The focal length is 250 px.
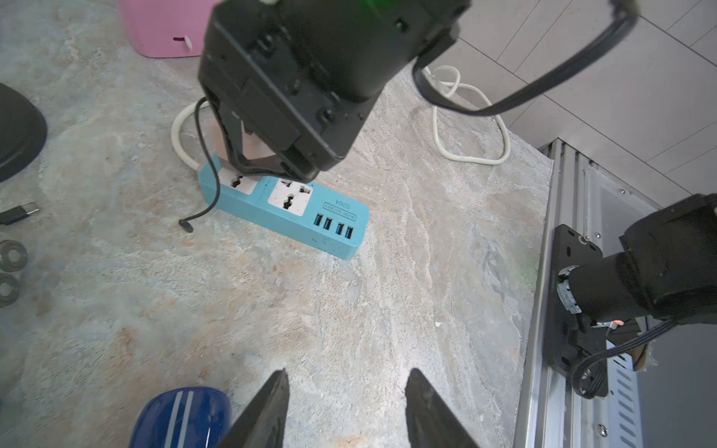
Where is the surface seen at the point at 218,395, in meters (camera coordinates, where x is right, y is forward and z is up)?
(-0.085, 0.166, -0.099)

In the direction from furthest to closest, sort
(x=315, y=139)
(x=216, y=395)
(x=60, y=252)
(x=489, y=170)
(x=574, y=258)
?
(x=489, y=170) → (x=574, y=258) → (x=60, y=252) → (x=216, y=395) → (x=315, y=139)

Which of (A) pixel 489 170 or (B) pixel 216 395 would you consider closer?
(B) pixel 216 395

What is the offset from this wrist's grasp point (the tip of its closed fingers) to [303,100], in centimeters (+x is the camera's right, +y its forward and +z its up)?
(-2.0, 1.3, 10.5)

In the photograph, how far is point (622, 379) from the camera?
28.4cm

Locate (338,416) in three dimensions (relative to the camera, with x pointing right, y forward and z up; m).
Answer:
(-0.007, 0.194, -0.131)

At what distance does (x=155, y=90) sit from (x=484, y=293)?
418mm

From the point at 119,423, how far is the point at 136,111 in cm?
25.6

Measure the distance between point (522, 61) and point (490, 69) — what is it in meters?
0.049

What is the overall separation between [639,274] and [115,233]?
0.473m

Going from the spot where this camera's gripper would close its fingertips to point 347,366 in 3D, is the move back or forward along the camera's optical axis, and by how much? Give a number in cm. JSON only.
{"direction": "forward", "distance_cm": 11.6}

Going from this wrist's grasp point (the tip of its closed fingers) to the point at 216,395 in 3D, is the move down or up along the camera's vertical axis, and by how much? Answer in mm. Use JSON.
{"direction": "down", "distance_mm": 48}

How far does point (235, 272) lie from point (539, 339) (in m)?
0.323

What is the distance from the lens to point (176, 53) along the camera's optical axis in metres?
0.295

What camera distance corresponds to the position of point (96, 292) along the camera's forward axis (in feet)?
0.598

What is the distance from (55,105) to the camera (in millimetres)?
230

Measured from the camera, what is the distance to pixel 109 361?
169 millimetres

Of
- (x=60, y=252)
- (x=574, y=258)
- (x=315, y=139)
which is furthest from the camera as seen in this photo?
(x=574, y=258)

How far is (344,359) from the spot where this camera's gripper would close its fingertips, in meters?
0.127

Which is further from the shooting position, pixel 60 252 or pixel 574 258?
pixel 574 258

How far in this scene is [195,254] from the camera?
212 millimetres

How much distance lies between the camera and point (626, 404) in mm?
271

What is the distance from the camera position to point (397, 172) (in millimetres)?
326

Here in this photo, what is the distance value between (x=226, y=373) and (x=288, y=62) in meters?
0.193

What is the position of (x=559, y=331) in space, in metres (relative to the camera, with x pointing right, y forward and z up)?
(0.234, 0.277, -0.100)

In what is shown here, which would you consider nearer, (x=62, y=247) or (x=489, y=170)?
(x=62, y=247)

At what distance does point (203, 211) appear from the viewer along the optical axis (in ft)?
0.746
